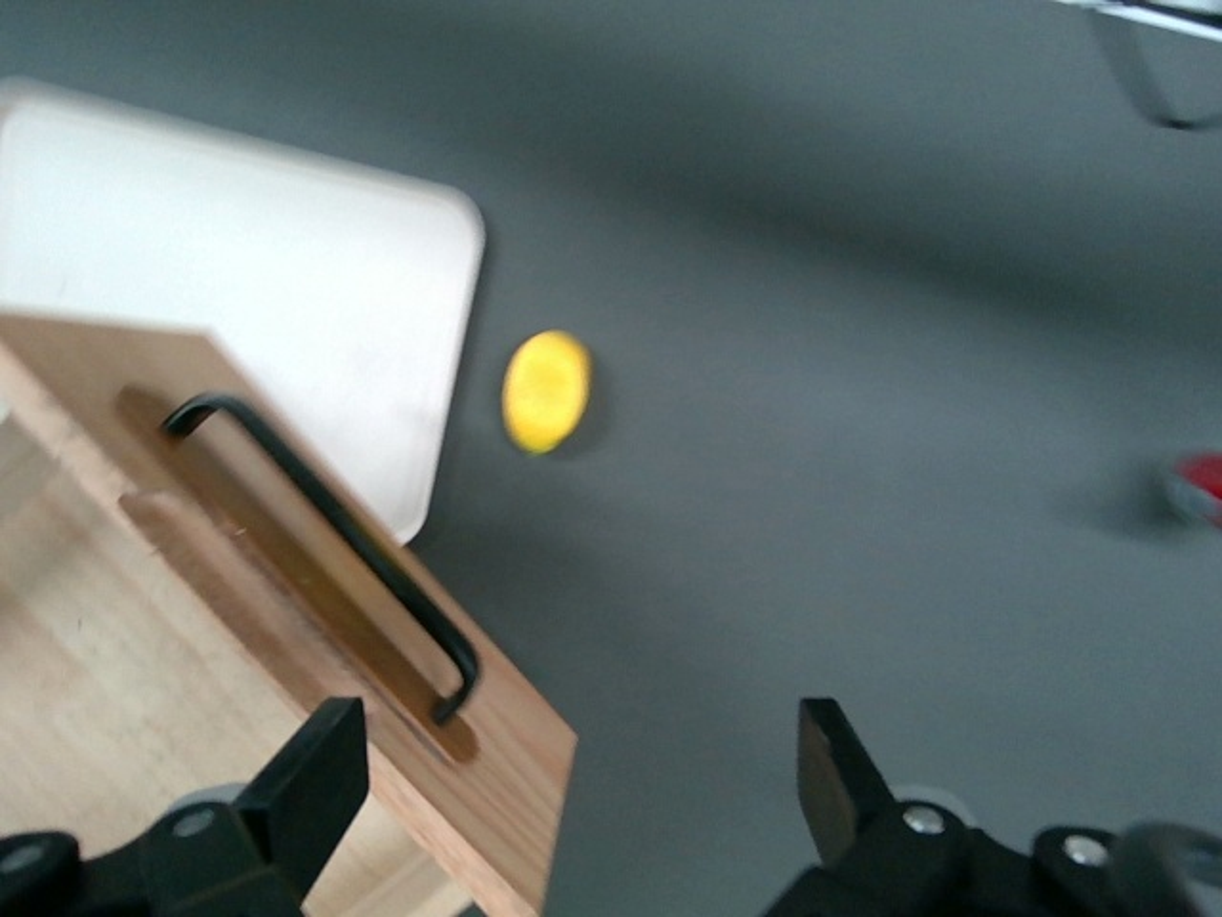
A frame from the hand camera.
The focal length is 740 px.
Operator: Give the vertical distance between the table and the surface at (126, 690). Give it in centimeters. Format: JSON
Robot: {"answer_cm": 22.1}
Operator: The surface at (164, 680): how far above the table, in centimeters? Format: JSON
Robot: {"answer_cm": 22.1}
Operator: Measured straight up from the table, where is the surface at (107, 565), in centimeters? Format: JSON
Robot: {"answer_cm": 22.2}
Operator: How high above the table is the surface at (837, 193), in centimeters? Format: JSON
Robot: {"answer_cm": 0.0}
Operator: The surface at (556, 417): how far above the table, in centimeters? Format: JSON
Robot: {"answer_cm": 4.3}
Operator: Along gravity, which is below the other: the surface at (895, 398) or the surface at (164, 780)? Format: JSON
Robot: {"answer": "surface at (895, 398)"}
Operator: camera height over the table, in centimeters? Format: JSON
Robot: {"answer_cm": 54.3}
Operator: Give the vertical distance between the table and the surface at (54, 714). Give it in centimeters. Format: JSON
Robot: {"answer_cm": 22.2}
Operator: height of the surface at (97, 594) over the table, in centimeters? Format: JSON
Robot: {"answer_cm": 22.1}
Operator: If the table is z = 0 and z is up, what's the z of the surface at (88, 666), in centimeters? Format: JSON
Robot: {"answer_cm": 22.1}
